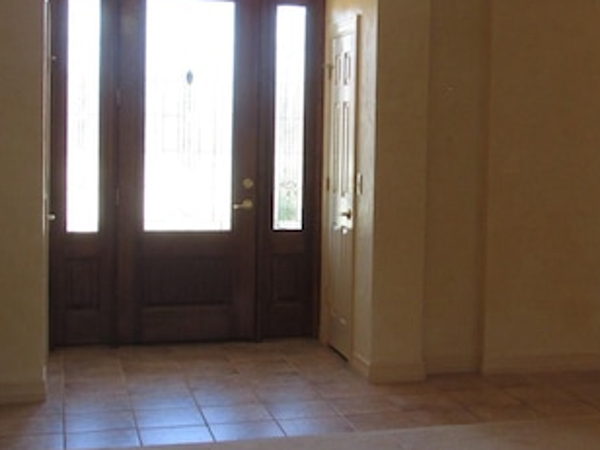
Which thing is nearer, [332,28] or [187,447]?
[187,447]

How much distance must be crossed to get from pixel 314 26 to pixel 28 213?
2.39m

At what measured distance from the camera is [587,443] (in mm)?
4587

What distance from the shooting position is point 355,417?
197 inches

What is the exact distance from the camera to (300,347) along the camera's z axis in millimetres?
6529

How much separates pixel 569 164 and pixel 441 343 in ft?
4.28

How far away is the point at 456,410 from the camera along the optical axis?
5133 mm

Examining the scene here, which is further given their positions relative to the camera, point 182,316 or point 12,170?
point 182,316

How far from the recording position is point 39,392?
5.29m

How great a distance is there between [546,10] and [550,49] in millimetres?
229

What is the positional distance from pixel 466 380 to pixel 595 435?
109 cm

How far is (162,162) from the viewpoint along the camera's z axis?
6.52m

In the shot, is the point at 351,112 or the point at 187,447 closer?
the point at 187,447

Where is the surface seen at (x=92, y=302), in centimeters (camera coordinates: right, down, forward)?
(-130, 49, 653)

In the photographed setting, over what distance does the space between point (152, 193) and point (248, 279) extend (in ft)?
2.73

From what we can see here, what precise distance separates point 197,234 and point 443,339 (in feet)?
5.86

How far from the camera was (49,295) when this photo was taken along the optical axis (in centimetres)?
645

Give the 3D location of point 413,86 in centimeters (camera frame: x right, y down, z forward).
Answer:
(64, -78, 557)

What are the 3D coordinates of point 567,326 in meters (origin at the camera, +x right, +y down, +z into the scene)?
(1.60, 0.61, 5.92)

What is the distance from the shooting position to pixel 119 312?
6548 mm

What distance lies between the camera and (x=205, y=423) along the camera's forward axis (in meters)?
4.92
